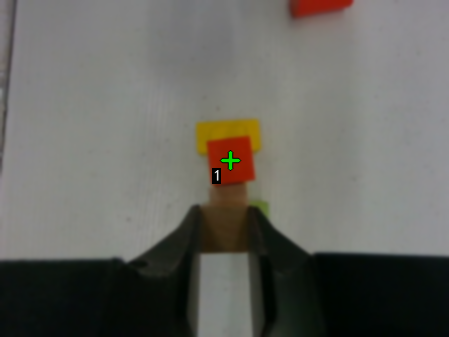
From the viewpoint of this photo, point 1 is 0.152 m away.
